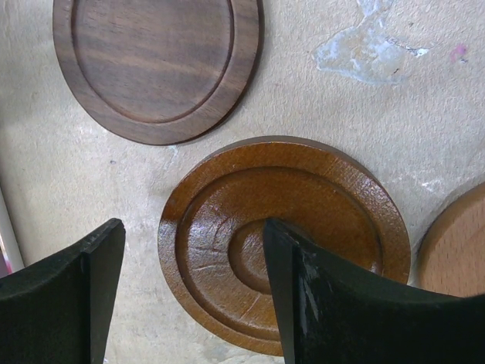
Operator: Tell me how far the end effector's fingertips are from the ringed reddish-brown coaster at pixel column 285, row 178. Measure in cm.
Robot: 4.5 cm
